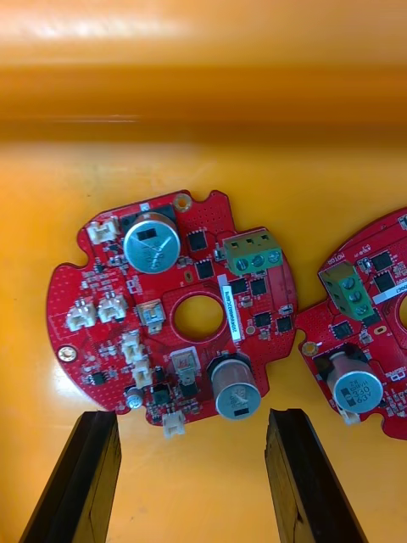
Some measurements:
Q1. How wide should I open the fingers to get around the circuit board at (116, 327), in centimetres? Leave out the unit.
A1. 8.8

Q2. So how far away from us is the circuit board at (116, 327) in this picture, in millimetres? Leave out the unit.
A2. 119

